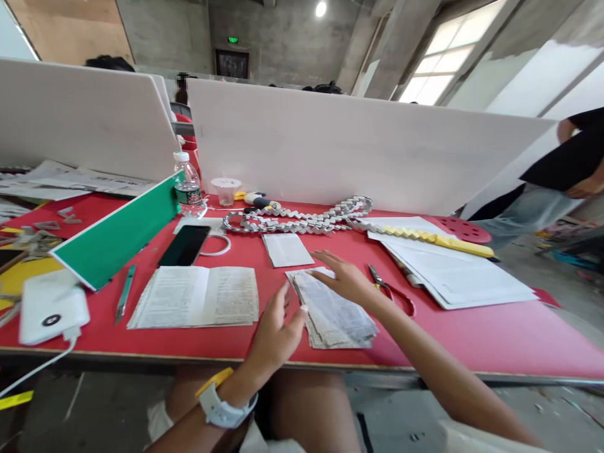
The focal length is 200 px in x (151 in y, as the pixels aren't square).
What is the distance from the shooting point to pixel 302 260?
0.468m

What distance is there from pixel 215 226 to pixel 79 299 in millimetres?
318

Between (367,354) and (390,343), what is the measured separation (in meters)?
0.048

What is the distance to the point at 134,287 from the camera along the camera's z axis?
1.049ft

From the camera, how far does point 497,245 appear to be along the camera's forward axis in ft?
6.009

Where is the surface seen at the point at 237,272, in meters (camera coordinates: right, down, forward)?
(-0.135, 0.126, 0.391)

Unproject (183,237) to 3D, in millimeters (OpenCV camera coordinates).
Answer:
(-380, 45, 575)

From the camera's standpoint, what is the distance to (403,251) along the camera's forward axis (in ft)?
1.857

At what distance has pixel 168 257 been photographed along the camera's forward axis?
0.551 metres

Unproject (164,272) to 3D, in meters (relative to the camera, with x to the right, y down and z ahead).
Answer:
(-0.269, 0.120, 0.343)

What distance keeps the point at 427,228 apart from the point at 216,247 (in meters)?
0.655

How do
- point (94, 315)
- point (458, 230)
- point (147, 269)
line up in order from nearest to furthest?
1. point (94, 315)
2. point (147, 269)
3. point (458, 230)

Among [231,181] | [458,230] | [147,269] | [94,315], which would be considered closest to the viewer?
[94,315]

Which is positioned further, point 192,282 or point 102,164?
point 102,164

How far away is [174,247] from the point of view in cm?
56.6

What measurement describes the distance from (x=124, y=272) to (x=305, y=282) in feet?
1.201

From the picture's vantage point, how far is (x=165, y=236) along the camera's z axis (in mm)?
440

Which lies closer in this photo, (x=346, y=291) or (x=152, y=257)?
(x=346, y=291)

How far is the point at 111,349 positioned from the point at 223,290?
0.600ft

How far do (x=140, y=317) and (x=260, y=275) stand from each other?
0.224 meters

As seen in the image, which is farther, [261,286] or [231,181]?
[231,181]

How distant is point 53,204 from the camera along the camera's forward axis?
417mm

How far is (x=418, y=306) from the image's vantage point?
0.436 metres
